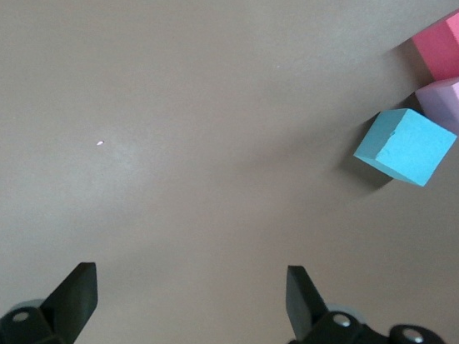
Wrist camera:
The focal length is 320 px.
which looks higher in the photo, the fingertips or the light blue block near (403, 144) the light blue block near (403, 144)
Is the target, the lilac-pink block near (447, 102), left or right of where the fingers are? right
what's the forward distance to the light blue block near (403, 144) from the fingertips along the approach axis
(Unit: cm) roughly 17.1 cm
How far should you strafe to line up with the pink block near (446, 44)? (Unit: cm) 25.1 cm to the right
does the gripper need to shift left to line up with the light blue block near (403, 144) no
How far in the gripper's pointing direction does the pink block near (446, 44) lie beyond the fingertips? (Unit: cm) roughly 18.2 cm
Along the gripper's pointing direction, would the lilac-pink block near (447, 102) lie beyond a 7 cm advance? yes
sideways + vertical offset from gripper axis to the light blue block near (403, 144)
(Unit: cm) 20.6 cm to the right, 6.4 cm up
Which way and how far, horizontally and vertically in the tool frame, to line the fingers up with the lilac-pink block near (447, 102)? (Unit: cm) 25.5 cm to the right, 10.8 cm up
